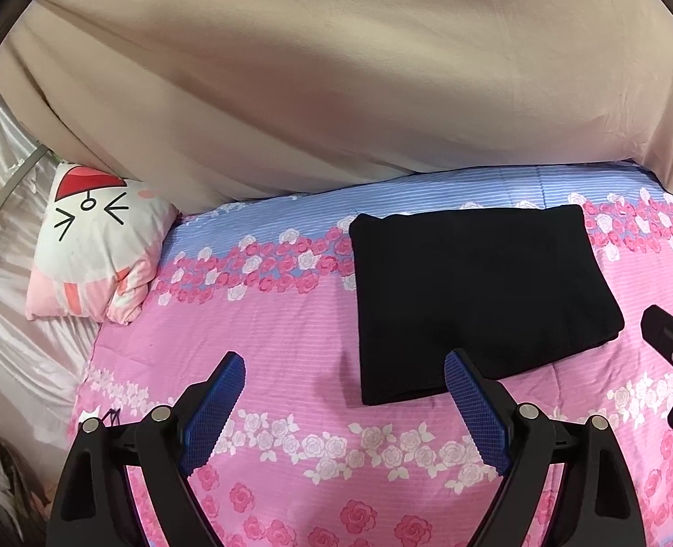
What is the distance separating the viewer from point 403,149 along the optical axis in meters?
0.317

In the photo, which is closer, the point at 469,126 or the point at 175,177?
the point at 469,126

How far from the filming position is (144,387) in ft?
1.080

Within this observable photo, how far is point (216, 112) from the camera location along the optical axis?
11.51 inches

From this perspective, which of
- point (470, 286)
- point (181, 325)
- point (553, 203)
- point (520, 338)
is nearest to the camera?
point (520, 338)

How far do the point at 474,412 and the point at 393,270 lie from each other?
0.688 feet

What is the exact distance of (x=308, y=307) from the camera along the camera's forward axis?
0.325 metres

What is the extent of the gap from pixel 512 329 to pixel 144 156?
55.4cm

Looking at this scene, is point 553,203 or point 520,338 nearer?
point 520,338

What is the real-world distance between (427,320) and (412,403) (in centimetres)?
7.7

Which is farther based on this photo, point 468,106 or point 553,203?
point 553,203

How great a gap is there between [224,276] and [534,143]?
18.54 inches

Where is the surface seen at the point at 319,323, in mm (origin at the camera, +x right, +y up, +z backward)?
(-19, -56, -308)

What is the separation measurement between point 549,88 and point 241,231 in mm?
480

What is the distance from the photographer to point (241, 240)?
1.426 feet

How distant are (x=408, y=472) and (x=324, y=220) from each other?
13.02 inches

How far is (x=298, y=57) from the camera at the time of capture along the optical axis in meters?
0.211

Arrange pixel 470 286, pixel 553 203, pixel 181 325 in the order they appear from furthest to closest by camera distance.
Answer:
pixel 181 325
pixel 553 203
pixel 470 286

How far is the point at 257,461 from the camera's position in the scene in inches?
9.16

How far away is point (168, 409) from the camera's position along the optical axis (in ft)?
0.223

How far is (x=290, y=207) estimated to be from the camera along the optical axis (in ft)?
1.432

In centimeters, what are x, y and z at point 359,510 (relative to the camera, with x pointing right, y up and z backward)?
(1.8, -20.8, -18.1)

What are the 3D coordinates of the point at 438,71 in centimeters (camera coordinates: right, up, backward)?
(9.3, 19.0, -20.0)
